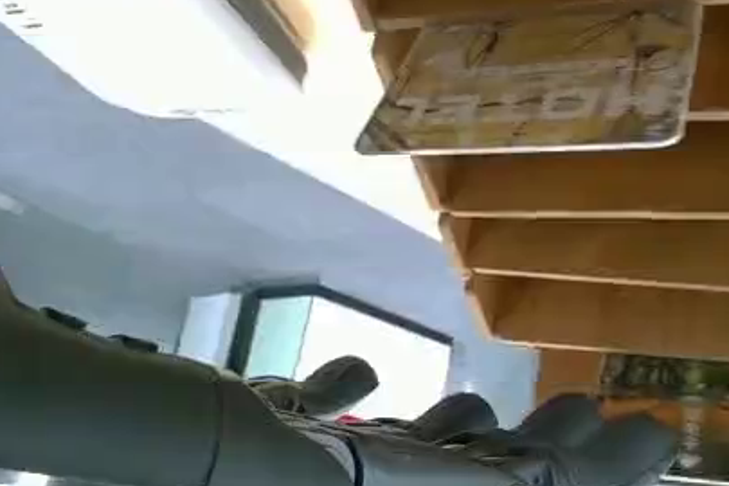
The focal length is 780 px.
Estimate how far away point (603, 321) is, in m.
0.221
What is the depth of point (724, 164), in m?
0.177
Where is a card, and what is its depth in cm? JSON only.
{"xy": [535, 74], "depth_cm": 13.9}
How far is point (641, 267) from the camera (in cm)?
19.7
